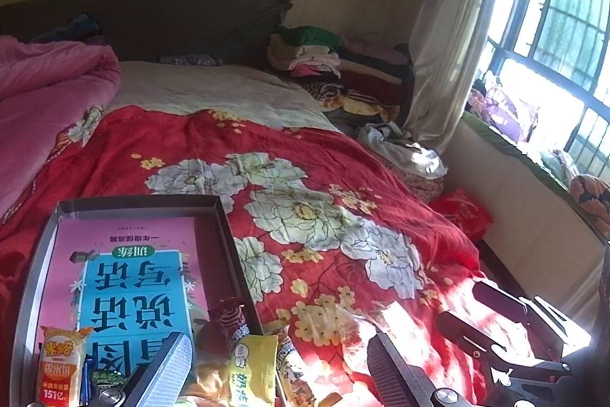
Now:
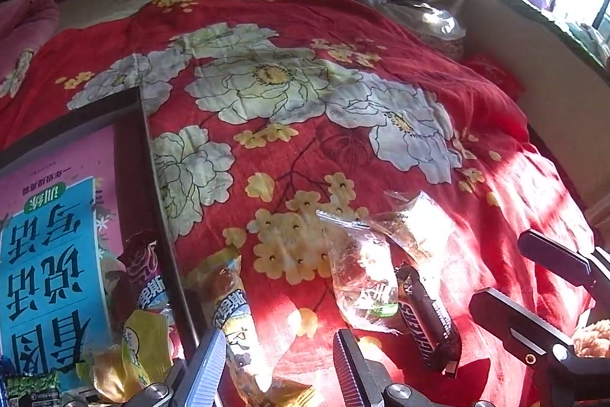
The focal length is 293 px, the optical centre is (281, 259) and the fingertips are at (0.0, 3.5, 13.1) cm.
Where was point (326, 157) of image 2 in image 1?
[339, 276]
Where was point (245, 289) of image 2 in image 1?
[292, 343]
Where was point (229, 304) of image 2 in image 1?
[285, 348]
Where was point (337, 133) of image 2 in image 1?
[346, 261]
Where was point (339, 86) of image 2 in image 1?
[348, 228]
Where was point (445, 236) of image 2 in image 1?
[408, 329]
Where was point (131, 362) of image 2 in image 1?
[235, 365]
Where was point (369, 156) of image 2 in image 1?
[364, 278]
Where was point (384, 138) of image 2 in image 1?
[374, 267]
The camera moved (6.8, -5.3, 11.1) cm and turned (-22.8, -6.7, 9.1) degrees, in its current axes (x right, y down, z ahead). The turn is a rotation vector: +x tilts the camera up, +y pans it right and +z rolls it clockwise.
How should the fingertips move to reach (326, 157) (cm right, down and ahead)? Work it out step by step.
In image 1: (339, 276)
Lens distortion: small
Corrected for the turn = (339, 276) rotated by (22.8, 6.7, -9.1) degrees = (373, 141)
Shift in x = 373 - 326 = 47 px
Pixels from centre = 373 - 281 = 92 px
Depth = (focal length * move right - pixels from centre * move ahead) / shift = (293 * 6.8 - 92 * 11.1) / 47 = (1992.4 - 1021.2) / 47 = 971.2 / 47 = 20.7 cm
Right of the camera ~ 3.3 cm
Down from the camera ~ -7.6 cm
Offset = (right, down, depth) - fingertips = (3.3, -7.6, 20.7) - (0.0, 3.5, 13.1) = (3.3, -11.1, 7.6) cm
Would closing now pinch that exact spot? no
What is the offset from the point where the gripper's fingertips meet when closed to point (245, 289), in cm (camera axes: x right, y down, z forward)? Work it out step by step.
In image 1: (292, 343)
Lens distortion: small
Corrected for the turn = (292, 343) rotated by (22.8, 6.7, -9.1) degrees = (330, 219)
Shift in x = 330 - 245 = 85 px
Pixels from centre = 330 - 281 = 49 px
Depth = (focal length * move right - pixels from centre * move ahead) / shift = (293 * 6.8 - 49 * 11.1) / 85 = (1992.4 - 543.9) / 85 = 1448.5 / 85 = 17.0 cm
Right of the camera = (x - centre x) * depth / focal length = (245 - 281) * 17.0 / 293 = -2.1 cm
Down from the camera = (y - centre y) * depth / focal length = (289 - 259) * 17.0 / 293 = 1.7 cm
Offset = (right, down, depth) - fingertips = (-2.1, 1.7, 17.0) - (0.0, 3.5, 13.1) = (-2.1, -1.8, 3.9) cm
Would closing now pinch that exact spot? no
